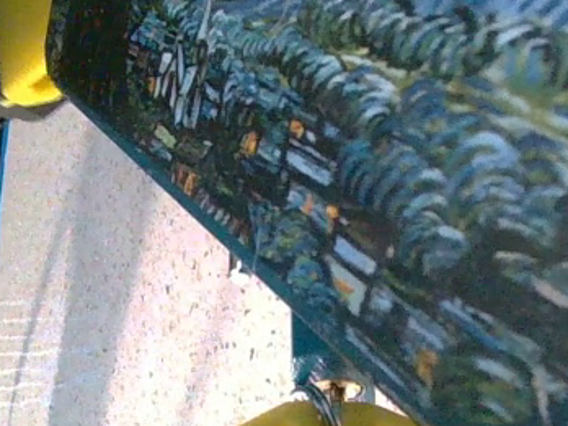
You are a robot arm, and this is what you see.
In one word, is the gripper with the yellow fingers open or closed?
Open
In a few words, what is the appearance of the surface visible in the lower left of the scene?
Pale, speckled surface with shadows
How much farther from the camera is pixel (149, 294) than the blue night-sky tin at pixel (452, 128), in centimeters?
24.5 centimetres
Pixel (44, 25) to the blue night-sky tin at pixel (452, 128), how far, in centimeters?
17.3 centimetres
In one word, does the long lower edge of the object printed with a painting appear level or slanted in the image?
Slanted
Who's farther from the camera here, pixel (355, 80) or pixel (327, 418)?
Pixel (327, 418)
